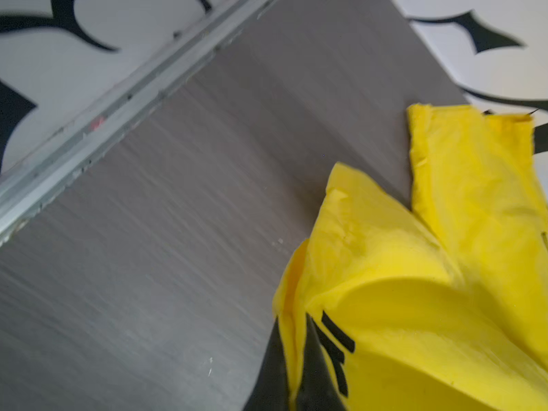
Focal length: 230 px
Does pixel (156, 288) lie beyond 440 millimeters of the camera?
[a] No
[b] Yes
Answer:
a
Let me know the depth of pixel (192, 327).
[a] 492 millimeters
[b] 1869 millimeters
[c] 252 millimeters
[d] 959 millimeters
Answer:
c
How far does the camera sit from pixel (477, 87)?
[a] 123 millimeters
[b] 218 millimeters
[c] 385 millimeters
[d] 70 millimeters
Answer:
c
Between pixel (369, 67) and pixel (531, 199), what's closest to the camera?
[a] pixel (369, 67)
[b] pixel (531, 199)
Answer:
a
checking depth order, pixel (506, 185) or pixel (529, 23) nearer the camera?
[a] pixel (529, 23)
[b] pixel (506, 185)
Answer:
a
